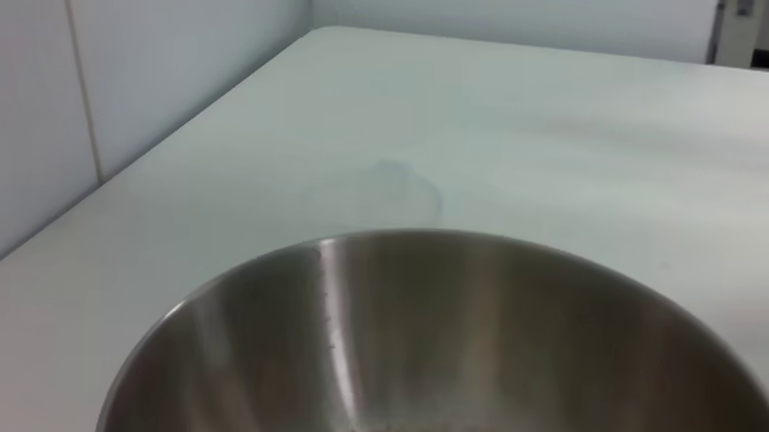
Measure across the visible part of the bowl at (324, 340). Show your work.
Real span ≈ 21.8 cm
Edge pixels: (116, 379), (751, 379)
Span in pixels = 751 − 116 = 635 px
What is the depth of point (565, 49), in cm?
83.4
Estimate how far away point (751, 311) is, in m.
0.457
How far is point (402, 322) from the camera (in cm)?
38.6
